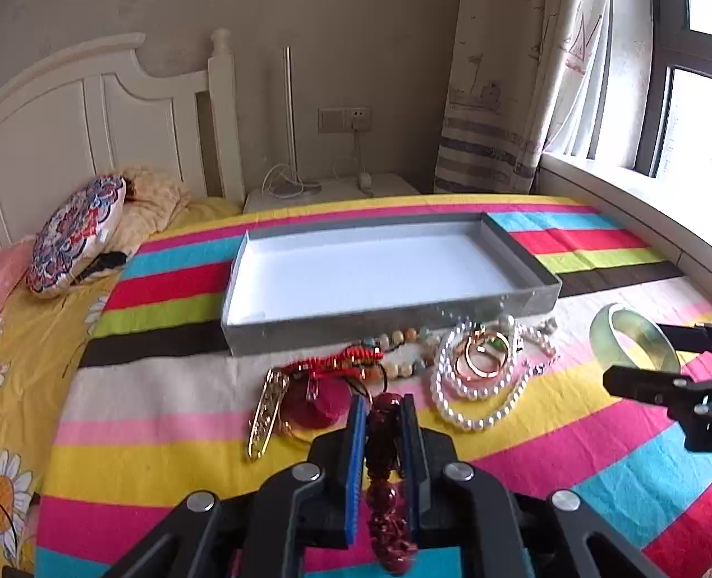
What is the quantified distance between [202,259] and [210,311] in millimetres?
114

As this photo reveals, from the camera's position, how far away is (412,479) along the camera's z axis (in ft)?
0.237

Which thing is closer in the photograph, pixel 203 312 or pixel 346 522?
pixel 346 522

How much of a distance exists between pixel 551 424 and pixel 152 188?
106.5 cm

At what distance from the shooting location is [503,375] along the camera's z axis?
0.728ft

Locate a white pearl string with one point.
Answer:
[474,396]

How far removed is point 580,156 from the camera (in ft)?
2.352

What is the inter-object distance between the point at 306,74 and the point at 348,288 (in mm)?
924

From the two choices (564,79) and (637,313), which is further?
(564,79)

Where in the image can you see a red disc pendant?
[323,401]

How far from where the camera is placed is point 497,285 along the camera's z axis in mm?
322

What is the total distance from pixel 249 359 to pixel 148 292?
183 millimetres

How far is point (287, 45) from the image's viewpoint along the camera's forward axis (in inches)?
33.95

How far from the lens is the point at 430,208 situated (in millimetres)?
499

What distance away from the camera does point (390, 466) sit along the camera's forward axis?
0.347 ft

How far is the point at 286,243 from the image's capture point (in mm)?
389

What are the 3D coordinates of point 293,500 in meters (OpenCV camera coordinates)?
(-0.014, 0.045, 0.064)

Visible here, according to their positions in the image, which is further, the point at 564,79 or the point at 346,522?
the point at 564,79

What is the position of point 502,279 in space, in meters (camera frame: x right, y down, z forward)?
(0.148, -0.012, 0.330)
